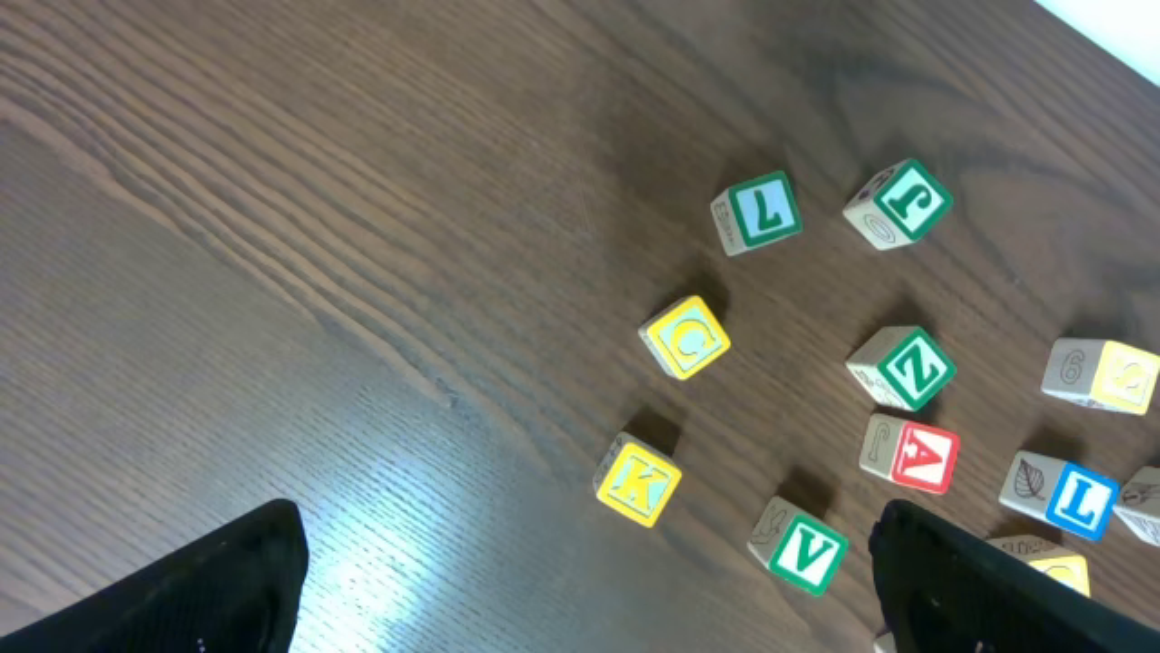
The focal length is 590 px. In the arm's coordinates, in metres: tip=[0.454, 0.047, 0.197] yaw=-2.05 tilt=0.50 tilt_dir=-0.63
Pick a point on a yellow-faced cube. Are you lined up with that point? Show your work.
Yellow-faced cube: pixel (682, 334)
Going straight down, the gripper lands at: (551, 409)
Offset right in the image ≈ 0.060 m
Offset up in the image ≈ 0.038 m
Image right, in the arm's axes = (cos(yaw), sin(yaw)) = (cos(-2.05), sin(-2.05)) = (-0.461, -0.887)
Image up, in the arm's axes = (-sin(yaw), cos(yaw)) = (0.887, -0.461)
Move = offset right × image right + offset up × image up = 0.060 × (-0.461, -0.887) + 0.038 × (0.887, -0.461) = (0.006, -0.071) m
Target = tip + move = (0.454, 0.047) + (0.006, -0.071) = (0.460, -0.024) m
Length of the move = √(0.006² + (-0.071)²) = 0.071 m
Lined up (within 0.02 m)? 0.071 ≥ 0.02, so no
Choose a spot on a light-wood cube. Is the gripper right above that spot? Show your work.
Light-wood cube: pixel (899, 365)
Going straight down, the gripper lands at: (551, 409)
Offset right in the image ≈ 0.166 m
Offset up in the image ≈ 0.024 m
Image right, in the arm's axes = (cos(yaw), sin(yaw)) = (cos(-2.05), sin(-2.05)) = (-0.461, -0.887)
Image up, in the arm's axes = (-sin(yaw), cos(yaw)) = (0.887, -0.461)
Move = offset right × image right + offset up × image up = 0.166 × (-0.461, -0.887) + 0.024 × (0.887, -0.461) = (-0.055, -0.158) m
Target = tip + move = (0.454, 0.047) + (-0.055, -0.158) = (0.399, -0.111) m
Length of the move = √((-0.055)² + (-0.158)²) = 0.167 m
Lined up (within 0.02 m)? 0.167 ≥ 0.02, so no
